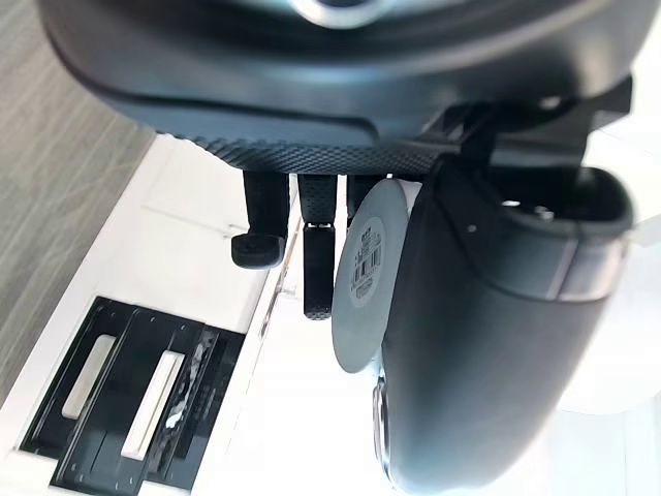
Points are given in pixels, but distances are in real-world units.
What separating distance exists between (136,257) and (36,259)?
318 millimetres

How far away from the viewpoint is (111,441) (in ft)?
2.972

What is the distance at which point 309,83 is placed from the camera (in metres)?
0.044

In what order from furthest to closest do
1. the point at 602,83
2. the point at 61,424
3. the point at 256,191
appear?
the point at 61,424 > the point at 256,191 > the point at 602,83

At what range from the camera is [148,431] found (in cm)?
93.2

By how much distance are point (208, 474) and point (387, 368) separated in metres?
1.411

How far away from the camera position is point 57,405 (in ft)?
3.575

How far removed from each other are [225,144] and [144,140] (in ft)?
5.360

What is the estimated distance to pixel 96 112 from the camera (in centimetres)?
106.5

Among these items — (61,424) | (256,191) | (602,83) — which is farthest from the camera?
(61,424)

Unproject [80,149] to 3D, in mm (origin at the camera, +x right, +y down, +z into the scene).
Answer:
(-918, -392, 1049)

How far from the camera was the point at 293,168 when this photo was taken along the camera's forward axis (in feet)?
0.342

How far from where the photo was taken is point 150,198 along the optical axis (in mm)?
1359

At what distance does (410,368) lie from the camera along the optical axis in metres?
0.061

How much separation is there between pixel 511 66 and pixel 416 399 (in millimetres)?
57

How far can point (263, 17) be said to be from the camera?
1.51 inches

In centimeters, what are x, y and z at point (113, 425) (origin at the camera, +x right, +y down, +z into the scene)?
(-70.3, 48.5, 91.7)

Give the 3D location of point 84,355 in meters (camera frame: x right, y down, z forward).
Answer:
(-0.990, 0.347, 1.151)

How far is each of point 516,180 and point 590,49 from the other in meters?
0.018

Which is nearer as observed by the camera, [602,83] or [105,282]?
[602,83]

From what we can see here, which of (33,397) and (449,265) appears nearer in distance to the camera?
(449,265)

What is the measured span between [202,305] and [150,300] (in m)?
0.205
